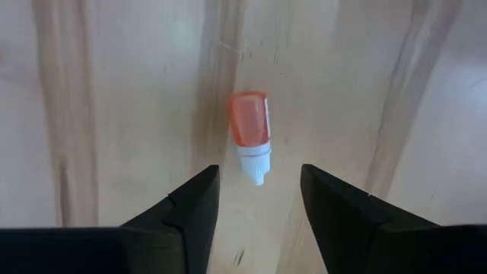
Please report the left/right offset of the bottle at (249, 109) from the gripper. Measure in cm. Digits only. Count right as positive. -0.7
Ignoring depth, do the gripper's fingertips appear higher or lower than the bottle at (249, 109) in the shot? lower
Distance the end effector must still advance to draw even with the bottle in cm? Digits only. 2.4
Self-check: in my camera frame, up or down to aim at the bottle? up
